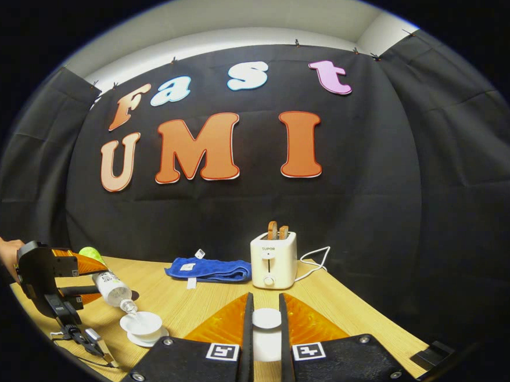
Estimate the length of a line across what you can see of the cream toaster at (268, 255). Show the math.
Actual size ≈ 12.6 cm
Endpoints: (250, 255), (296, 255)
Size in pixels = 296 - 250 = 46 px
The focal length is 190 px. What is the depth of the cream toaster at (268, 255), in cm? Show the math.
Distance = focal length × actual size / size in pixels = 190 × 12.6 / 46 = 52.0 cm
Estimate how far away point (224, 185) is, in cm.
68.1
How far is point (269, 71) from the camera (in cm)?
62.0
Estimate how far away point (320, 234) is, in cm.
68.8
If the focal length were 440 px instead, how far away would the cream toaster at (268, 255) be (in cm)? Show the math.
Distance = focal length × actual size / size in pixels = 440 × 12.6 / 46 = 120.5 cm
